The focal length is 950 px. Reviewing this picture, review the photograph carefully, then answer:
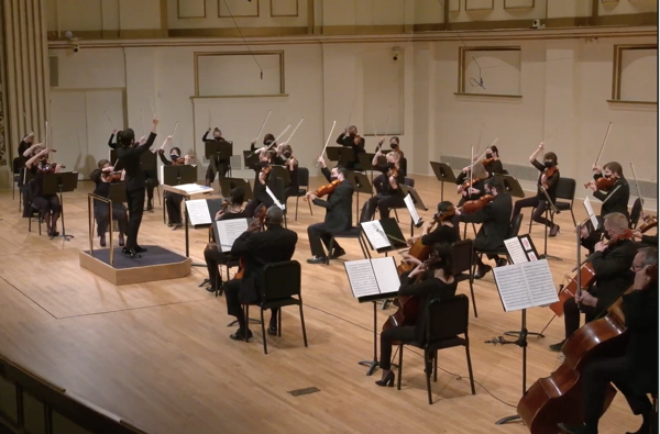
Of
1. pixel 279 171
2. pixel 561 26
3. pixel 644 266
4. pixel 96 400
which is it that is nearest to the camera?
pixel 644 266

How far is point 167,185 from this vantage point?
12.9 m

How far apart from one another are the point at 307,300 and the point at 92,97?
33.1ft

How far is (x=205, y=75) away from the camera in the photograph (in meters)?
18.9

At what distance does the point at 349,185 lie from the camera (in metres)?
11.3

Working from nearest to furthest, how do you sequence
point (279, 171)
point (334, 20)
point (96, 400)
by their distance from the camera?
point (96, 400), point (279, 171), point (334, 20)

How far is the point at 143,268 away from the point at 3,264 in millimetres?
2067

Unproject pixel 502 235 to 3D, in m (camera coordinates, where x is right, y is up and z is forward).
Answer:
(1.81, -0.20, 9.93)

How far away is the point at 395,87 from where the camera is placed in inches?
770

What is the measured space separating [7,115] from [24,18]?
1.80 metres

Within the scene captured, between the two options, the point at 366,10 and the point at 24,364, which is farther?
the point at 366,10

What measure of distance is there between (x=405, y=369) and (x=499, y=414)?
1.14 m

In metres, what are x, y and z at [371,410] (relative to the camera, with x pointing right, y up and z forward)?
(0.30, -1.40, 6.86)

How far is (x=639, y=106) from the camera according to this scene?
15.0 m

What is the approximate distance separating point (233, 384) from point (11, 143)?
1137 cm

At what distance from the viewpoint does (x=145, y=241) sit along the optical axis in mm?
12625

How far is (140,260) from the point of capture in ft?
35.7

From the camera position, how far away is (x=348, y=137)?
16734mm

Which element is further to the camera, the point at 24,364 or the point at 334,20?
the point at 334,20

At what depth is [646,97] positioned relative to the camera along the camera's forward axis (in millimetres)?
14930

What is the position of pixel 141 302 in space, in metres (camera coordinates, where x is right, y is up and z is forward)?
(-1.94, -0.88, 9.75)

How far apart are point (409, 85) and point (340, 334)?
11.5 m

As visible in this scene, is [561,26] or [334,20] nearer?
[561,26]
